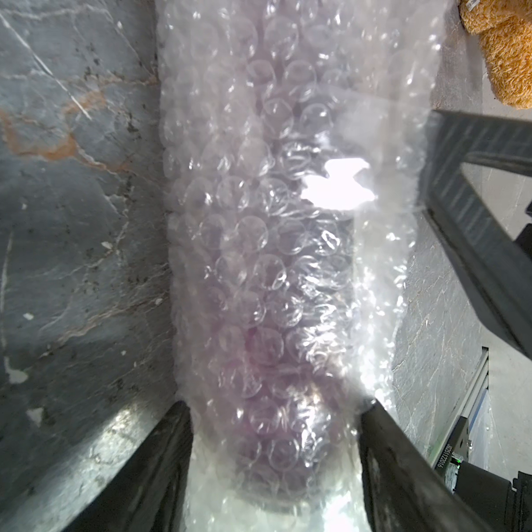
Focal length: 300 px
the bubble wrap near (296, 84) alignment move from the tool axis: right: 1 centimetre; up: 9 centimetres
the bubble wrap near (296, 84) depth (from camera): 7 centimetres
